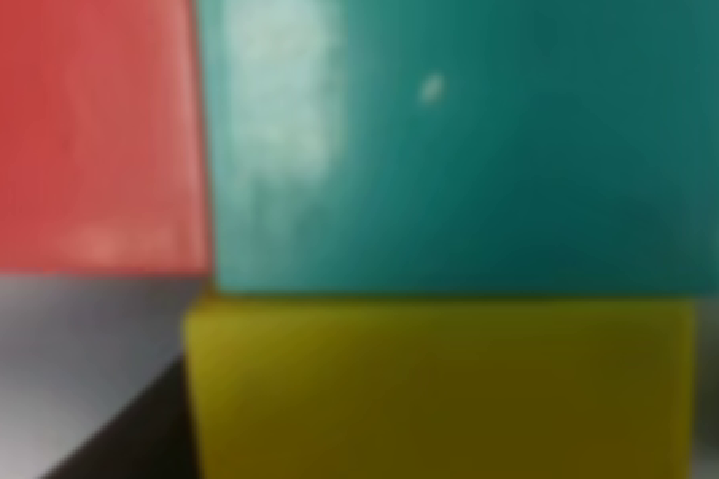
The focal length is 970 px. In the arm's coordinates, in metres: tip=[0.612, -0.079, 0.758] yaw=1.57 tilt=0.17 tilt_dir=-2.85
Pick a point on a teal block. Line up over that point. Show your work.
Teal block: at (473, 23)
Spot straight below the gripper: (473, 382)
Error right in the image ≈ -0.001 m
Error up in the image ≈ 0.047 m
Image right, in the arm's axes = (cos(yaw), sin(yaw)) = (cos(1.57), sin(1.57)) = (0.001, 1.000)
Image up, in the arm's axes = (-sin(yaw), cos(yaw)) = (-1.000, 0.001)
Move = error right × image right + error up × image up = -0.001 × (0.001, 1.000) + 0.047 × (-1.000, 0.001) = (-0.047, -0.001) m
Target = tip + move = (0.612, -0.079) + (-0.047, -0.001) = (0.565, -0.080) m
Length of the move = √((-0.047)² + (-0.001)²) = 0.047 m
Lined up before the move (within 0.02 m)? 0.047 ≥ 0.02, so no
